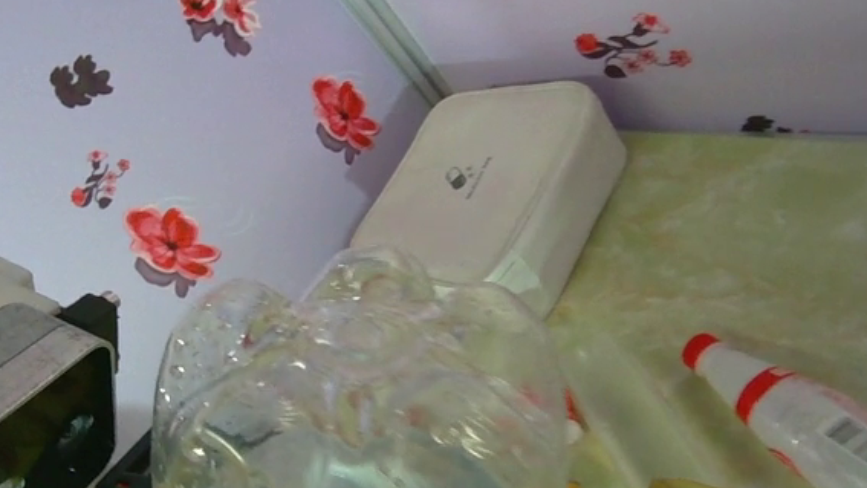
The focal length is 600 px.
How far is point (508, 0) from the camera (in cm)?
61.6
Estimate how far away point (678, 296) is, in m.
0.513
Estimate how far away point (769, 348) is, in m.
0.444
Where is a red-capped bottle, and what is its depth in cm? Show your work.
Location: (783, 404)
Edges: (769, 449), (816, 383)
Span in pixels = sqrt((816 - 769)**2 + (449 - 383)**2) = 81 px
Real span ~ 5.1 cm
Distance from the camera = focal length * real span / span in pixels = 600 * 5.1 / 81 = 37.8 cm
